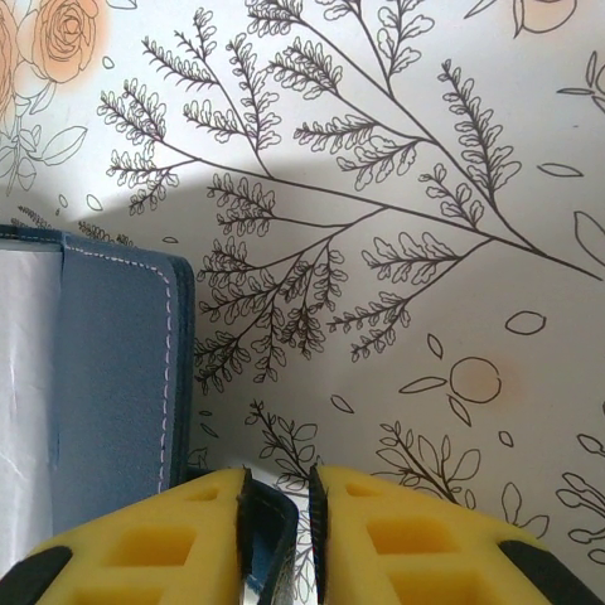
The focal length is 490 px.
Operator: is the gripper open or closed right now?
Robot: mostly closed, with a narrow gap
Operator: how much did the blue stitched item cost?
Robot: can't tell from the photo
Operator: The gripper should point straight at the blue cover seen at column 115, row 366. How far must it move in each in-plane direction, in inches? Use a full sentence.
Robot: In the wrist camera view, aligning the jaws with the blue cover seen at column 115, row 366 takes a move of 1.3 inches to the left and 0.8 inches up.
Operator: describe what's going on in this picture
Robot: a yellow gripper with black pads is at the bottom of the view, over a white surface printed with dark leafy branches and some orange flowers. a blue item with light stitching along its edge sits on the left, with something whitish on top of it. part of the surface is in shadow.
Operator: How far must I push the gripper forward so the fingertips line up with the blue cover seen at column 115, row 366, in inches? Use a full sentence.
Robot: In the gripper's forward direction, the gap from the tips to the blue cover seen at column 115, row 366 measures 0.5 inches.
